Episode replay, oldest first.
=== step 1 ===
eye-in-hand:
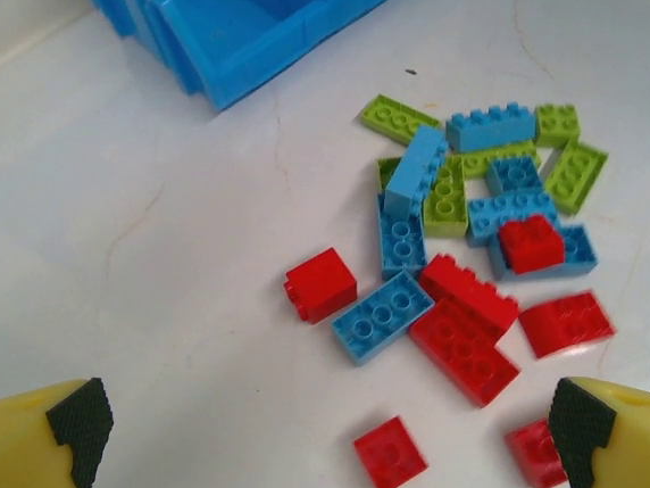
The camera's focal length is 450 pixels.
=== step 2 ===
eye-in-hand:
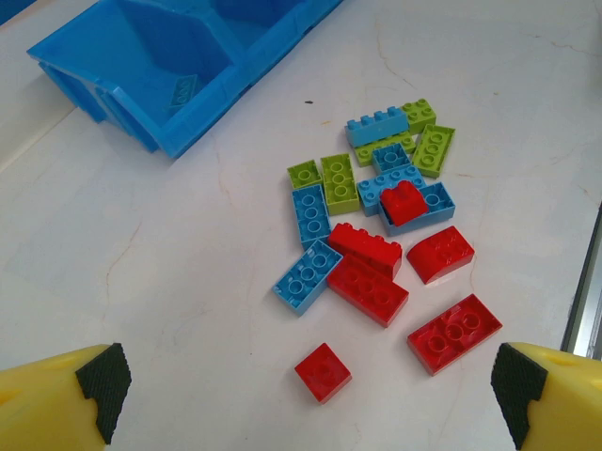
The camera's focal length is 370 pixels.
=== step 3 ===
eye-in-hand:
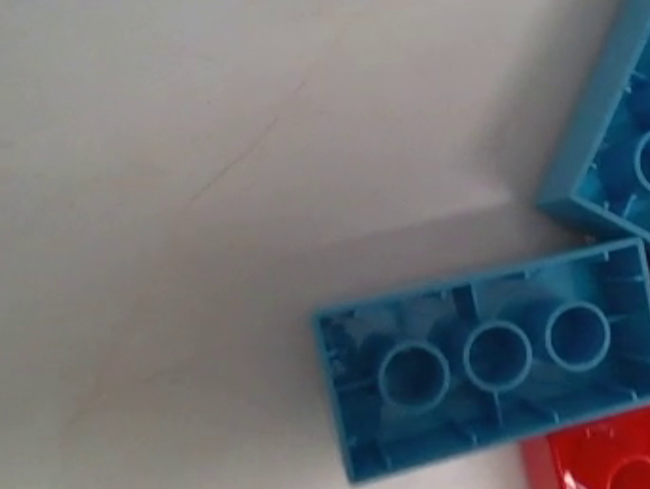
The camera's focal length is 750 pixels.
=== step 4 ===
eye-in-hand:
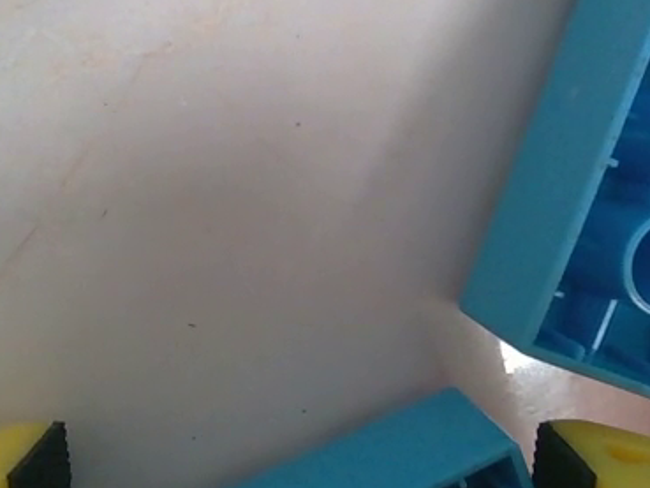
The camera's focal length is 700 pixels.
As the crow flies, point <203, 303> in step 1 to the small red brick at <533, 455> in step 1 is 23.3 cm.
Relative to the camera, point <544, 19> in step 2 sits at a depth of 48.3 cm.
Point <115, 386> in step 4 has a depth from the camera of 9.4 cm.
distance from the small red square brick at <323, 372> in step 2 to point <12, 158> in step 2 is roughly 57.2 cm
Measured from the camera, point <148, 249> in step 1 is 35.6 cm away.
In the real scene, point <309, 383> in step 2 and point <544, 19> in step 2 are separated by 54.2 cm, point to point.
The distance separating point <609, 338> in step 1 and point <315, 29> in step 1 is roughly 35.2 cm.
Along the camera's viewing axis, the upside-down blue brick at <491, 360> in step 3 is 13.7 cm out.
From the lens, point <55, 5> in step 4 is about 8.4 cm away.
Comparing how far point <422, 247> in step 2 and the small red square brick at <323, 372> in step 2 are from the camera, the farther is point <422, 247> in step 2.
